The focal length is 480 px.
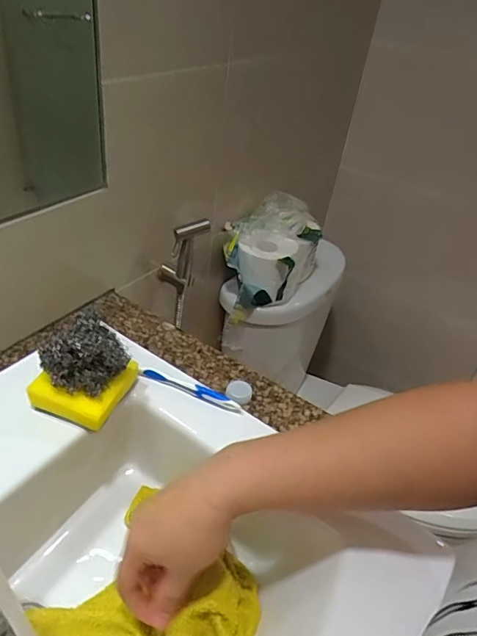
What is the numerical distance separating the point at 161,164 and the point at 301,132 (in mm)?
315

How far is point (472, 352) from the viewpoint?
1.903 m

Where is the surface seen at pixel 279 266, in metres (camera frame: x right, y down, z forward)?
(0.079, -0.097, 0.914)

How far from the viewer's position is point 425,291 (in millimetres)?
1735

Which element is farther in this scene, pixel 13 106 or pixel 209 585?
pixel 13 106

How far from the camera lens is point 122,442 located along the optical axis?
54.4cm

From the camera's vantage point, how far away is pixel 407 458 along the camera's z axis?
0.333 metres

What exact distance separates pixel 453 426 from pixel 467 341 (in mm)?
1708

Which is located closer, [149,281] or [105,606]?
[105,606]

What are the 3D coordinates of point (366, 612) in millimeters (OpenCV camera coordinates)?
(96, 220, 358)

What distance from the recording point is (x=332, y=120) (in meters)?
1.008

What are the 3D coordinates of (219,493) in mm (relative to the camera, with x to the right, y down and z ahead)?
(-13, 124, 339)

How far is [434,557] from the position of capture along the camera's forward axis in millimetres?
400

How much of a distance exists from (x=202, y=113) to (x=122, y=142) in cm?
24.0

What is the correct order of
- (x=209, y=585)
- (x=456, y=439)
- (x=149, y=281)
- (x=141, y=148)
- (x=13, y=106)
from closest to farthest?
(x=456, y=439) < (x=209, y=585) < (x=149, y=281) < (x=141, y=148) < (x=13, y=106)

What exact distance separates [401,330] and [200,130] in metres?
1.209

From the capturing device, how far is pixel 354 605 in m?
0.363

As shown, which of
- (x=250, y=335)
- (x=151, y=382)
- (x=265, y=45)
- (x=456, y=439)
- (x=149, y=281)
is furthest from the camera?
(x=250, y=335)

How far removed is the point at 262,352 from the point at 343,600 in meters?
1.016

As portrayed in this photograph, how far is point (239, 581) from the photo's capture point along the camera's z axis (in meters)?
0.445

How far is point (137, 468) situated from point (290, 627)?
244 millimetres

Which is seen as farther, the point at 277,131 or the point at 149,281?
the point at 277,131

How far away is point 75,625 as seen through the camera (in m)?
0.402
